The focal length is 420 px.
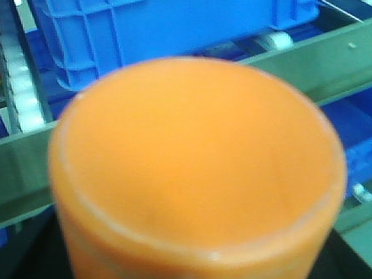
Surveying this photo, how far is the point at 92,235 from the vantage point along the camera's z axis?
67mm

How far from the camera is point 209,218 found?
67 millimetres

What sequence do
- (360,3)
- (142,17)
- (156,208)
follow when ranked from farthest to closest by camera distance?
(360,3) → (142,17) → (156,208)

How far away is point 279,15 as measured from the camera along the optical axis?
16.33 inches

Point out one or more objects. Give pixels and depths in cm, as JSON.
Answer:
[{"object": "plain orange cylinder", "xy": [198, 188], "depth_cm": 7.0}]

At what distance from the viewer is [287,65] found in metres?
0.465

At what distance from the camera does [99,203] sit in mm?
67

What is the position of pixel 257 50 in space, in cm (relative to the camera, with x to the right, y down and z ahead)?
(7.7, -9.5, 43.9)

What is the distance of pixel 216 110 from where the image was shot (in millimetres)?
82

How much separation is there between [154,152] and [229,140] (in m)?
0.014

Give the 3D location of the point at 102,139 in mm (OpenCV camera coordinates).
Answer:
(-15, 0, 76)

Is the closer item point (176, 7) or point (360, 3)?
point (176, 7)

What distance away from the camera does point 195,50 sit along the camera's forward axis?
46.2 centimetres

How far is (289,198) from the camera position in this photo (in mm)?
70

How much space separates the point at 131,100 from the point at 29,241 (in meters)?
0.037

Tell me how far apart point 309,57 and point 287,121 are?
420mm

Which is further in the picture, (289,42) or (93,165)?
(289,42)

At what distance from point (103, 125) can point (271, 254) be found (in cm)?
3.7
